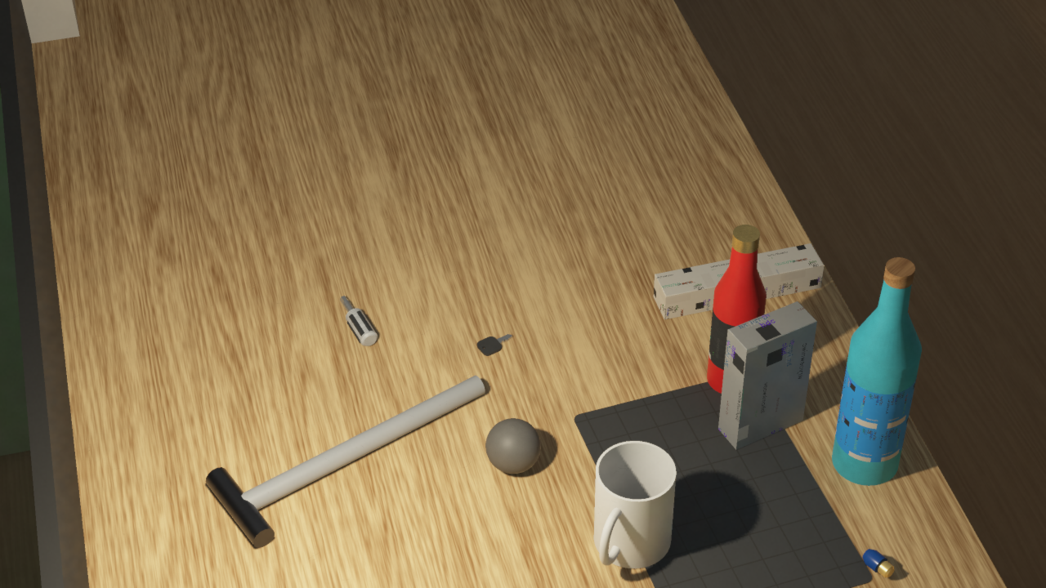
What is the true 3D distance from the bottle seen at 735,298 to the hammer seen at 329,461?
Between the bottle seen at 735,298 and the hammer seen at 329,461, the distance is 1.6 feet.
Calculate the distance from the box seen at 703,280 to point 426,416.
The distance separating the box seen at 703,280 and point 426,416 is roughly 1.3 feet.
I'm checking: the bottle seen at 735,298 further than 3 feet from the camera?
yep
